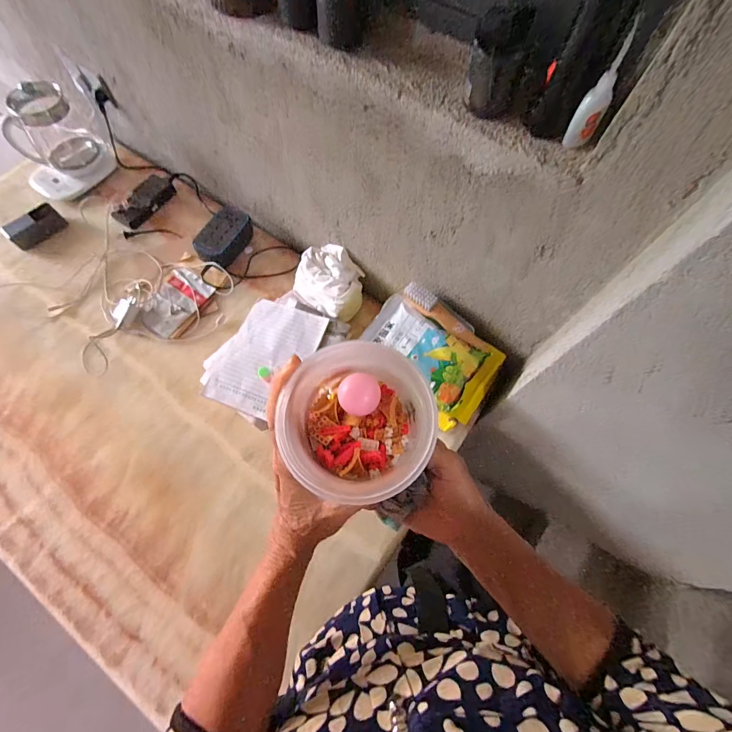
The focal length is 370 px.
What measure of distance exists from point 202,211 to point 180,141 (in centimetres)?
16.8

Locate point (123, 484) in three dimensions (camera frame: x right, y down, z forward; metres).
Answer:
(-0.485, 0.238, 0.745)

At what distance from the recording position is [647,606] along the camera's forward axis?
37.24 inches

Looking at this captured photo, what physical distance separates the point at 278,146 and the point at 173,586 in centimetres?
86.2

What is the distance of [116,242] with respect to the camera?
3.166 feet

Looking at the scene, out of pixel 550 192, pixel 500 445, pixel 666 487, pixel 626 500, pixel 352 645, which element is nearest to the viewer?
pixel 352 645

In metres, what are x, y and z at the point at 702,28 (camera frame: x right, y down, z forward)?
(0.273, -0.274, 0.300)

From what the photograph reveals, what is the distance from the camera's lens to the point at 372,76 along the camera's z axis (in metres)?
0.51

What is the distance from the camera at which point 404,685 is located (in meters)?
0.27

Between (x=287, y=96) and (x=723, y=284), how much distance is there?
0.66 meters

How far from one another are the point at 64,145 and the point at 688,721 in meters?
1.52

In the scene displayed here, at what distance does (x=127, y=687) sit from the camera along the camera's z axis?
0.63 metres

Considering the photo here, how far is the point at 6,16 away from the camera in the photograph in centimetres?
104.0

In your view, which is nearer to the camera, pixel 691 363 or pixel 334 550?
pixel 691 363

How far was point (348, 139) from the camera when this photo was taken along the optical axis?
60.8cm

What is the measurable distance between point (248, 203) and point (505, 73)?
73.6 cm

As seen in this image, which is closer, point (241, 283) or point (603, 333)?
point (603, 333)

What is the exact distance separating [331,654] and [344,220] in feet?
2.39

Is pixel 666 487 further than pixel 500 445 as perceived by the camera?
No

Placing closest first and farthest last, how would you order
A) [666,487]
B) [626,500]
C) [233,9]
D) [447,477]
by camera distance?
1. [447,477]
2. [233,9]
3. [666,487]
4. [626,500]

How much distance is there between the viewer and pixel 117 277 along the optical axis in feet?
3.04

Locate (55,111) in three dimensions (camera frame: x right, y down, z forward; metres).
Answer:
(-0.763, -0.627, 0.906)

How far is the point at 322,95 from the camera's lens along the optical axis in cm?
57.5
